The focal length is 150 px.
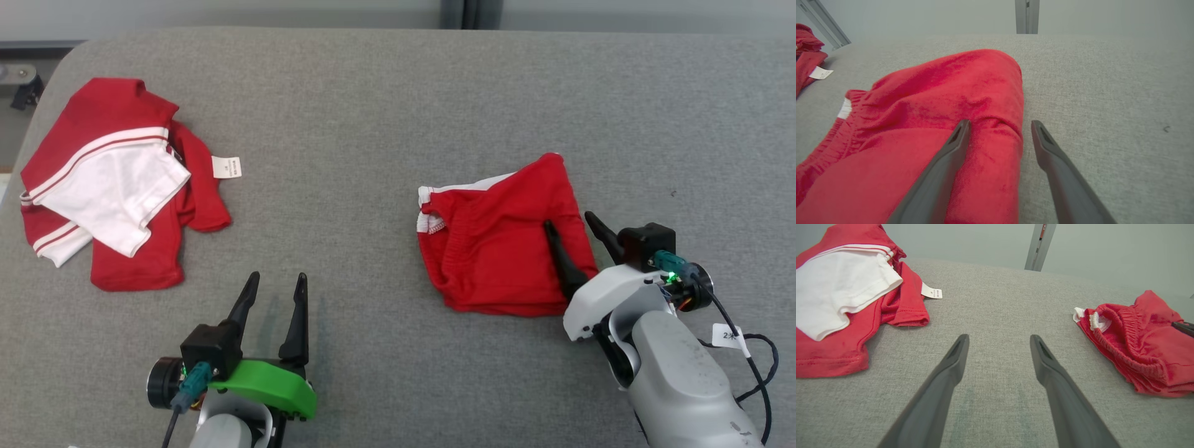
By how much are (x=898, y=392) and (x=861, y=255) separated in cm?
17.8

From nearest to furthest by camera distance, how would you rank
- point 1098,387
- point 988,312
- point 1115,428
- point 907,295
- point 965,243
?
point 1115,428
point 1098,387
point 907,295
point 988,312
point 965,243

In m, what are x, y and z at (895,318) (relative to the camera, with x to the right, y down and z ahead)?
(-0.114, -0.015, 0.172)

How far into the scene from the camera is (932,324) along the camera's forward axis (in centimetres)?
18.9

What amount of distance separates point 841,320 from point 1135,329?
33.1 centimetres

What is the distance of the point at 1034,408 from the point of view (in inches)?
5.40

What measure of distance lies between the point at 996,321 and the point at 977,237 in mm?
512

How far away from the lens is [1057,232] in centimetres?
56.9

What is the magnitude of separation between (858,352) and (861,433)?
67 millimetres

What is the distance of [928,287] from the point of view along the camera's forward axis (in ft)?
0.760

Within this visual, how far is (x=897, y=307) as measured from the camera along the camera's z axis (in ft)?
0.591

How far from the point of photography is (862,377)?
0.444 ft

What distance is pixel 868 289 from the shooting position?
0.177m

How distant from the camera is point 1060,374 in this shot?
7.1cm

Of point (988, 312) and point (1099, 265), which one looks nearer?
point (988, 312)

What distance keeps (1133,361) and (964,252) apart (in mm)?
638

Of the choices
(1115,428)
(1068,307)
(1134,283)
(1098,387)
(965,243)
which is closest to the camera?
(1115,428)

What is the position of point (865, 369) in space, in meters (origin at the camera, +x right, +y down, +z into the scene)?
(-0.124, 0.036, 0.140)

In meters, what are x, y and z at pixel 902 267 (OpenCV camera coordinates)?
(-0.129, -0.090, 0.207)

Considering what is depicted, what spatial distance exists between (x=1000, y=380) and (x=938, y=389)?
0.092 m

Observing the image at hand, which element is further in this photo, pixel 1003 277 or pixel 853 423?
pixel 1003 277

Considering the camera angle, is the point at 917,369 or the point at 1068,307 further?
the point at 1068,307

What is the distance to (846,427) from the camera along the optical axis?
4.32 inches
